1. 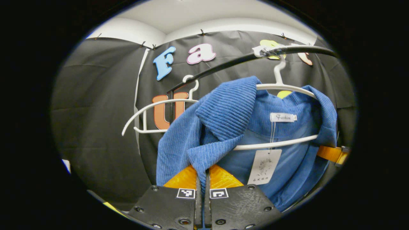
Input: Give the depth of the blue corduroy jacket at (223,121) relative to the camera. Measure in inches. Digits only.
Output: 4.0
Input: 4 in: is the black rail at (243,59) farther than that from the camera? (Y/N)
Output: Y
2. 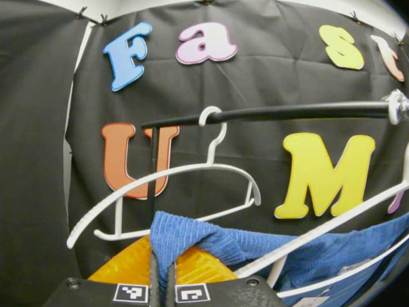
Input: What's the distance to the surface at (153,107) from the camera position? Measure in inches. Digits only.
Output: 22.5
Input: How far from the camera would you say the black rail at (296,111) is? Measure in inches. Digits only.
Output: 6.5
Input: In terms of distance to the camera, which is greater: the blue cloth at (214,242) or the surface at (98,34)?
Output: surface at (98,34)
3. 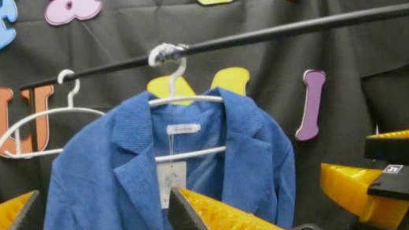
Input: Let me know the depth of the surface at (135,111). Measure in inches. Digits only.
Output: 12.8
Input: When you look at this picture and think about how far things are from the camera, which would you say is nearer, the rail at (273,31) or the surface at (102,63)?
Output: rail at (273,31)
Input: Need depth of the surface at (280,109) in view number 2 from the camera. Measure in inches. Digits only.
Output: 7.0
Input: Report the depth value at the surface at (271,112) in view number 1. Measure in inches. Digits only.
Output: 5.2
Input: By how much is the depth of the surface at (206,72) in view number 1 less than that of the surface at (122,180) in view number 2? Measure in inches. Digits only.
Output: 14.0
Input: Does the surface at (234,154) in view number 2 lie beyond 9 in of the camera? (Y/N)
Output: Y
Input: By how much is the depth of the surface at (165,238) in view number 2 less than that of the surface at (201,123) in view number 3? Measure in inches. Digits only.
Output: 11.0
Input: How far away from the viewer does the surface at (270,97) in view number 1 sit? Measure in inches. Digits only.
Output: 5.6
